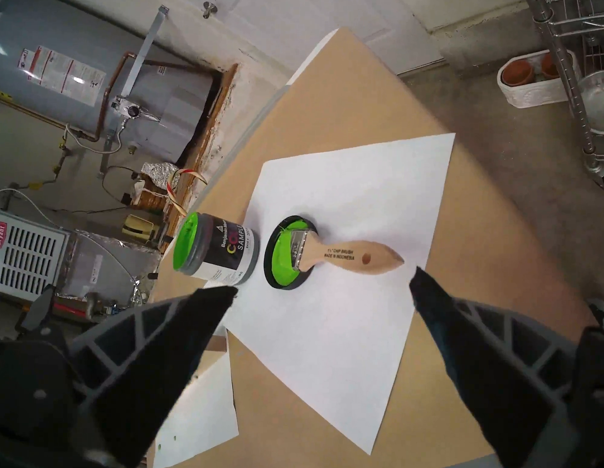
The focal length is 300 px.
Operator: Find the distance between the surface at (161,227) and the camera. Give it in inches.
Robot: 63.9 in
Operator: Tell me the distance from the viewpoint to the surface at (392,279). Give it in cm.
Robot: 19.4 cm
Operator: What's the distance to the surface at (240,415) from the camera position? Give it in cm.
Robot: 28.3 cm
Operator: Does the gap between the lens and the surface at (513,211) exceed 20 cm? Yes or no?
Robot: no
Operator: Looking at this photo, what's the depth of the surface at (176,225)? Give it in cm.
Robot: 152.8 cm
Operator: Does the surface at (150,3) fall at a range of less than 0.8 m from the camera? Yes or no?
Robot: no
